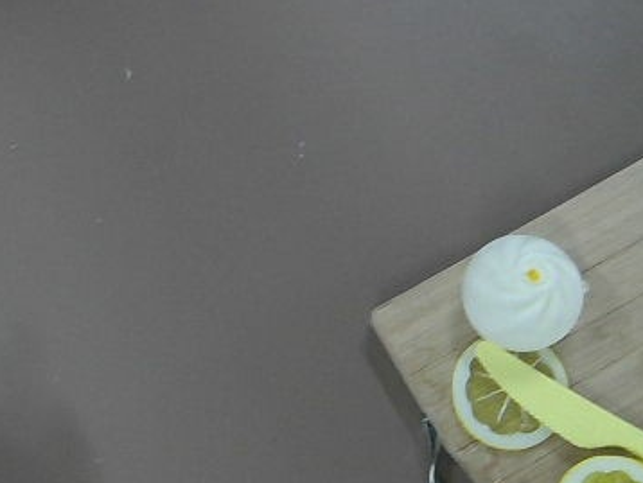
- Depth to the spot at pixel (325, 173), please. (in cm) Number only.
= 49
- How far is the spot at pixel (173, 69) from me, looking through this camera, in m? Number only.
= 0.52
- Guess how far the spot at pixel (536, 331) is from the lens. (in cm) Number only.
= 41
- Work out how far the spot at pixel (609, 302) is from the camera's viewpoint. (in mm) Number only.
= 444
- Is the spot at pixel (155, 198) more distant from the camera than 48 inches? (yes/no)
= no
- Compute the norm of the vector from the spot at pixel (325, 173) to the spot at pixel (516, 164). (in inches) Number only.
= 4
